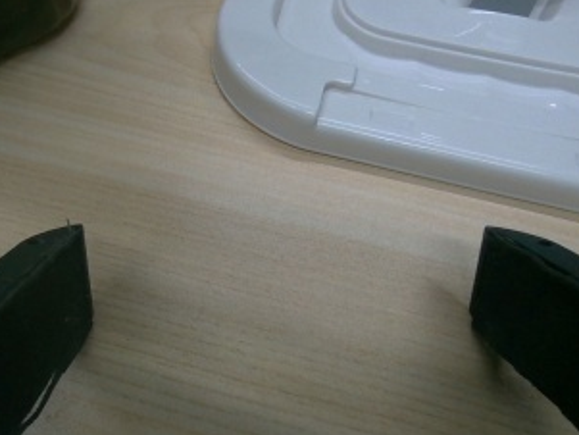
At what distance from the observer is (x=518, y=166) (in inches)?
4.50

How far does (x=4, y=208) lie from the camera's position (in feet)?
0.339

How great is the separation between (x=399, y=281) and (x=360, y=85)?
56mm

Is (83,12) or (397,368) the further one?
(83,12)

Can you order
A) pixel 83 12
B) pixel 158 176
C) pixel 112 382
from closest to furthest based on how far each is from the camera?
pixel 112 382 → pixel 158 176 → pixel 83 12

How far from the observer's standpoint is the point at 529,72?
0.133 meters

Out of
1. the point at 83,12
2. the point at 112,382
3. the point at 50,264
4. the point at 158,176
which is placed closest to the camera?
the point at 50,264

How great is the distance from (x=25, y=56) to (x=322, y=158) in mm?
103

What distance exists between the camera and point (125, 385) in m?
0.088

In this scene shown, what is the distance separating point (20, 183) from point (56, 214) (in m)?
0.015

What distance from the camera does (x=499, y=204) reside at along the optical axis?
0.392ft

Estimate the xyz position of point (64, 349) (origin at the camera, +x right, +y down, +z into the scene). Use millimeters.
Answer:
(-38, 22, 67)

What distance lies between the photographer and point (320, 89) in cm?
11.8

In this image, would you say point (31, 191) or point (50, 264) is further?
point (31, 191)

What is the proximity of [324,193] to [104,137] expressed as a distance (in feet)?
0.214

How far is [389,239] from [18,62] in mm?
128

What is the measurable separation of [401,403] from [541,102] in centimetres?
9.9

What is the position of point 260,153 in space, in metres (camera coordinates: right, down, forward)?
(-0.009, -0.018, 0.120)

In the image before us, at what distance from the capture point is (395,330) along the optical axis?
101 mm

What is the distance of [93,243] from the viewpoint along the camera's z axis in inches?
4.02

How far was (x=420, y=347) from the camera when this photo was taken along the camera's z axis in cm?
9.9

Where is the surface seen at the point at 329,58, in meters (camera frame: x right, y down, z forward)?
(0.012, -0.046, 0.124)

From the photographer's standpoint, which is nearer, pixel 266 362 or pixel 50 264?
pixel 50 264
